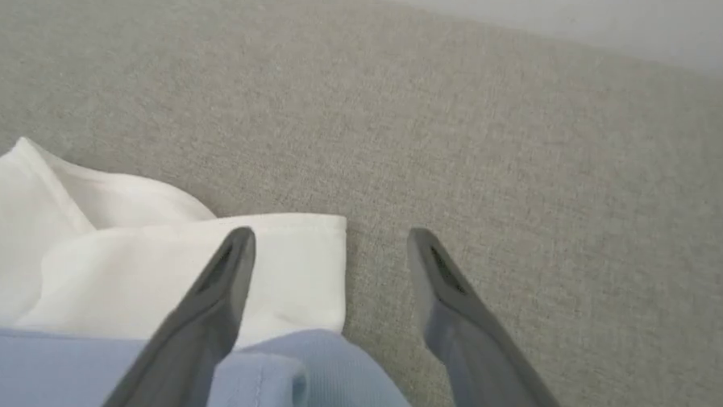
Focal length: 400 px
1. Tell me how far into the scene point (442, 186) sits, measured from the camera. (Unit: centimeters)
20.8 cm
2. Tell me how far into the scene the white fabric near (142, 255) sits, measured from the camera. (Unit: centimeters)
16.7 cm
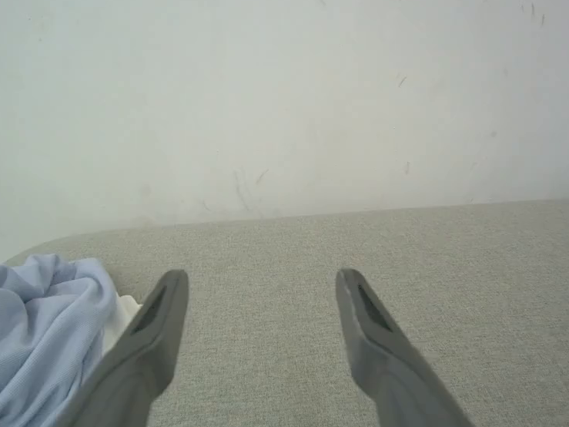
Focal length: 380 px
3. Tell me how far into the scene point (187, 405) sits, measured from the camera. (Unit: centimeters)
24.0 cm
4. Tell me how far into the scene point (326, 38) sits, measured from the camera. (Unit: centimeters)
49.6 cm
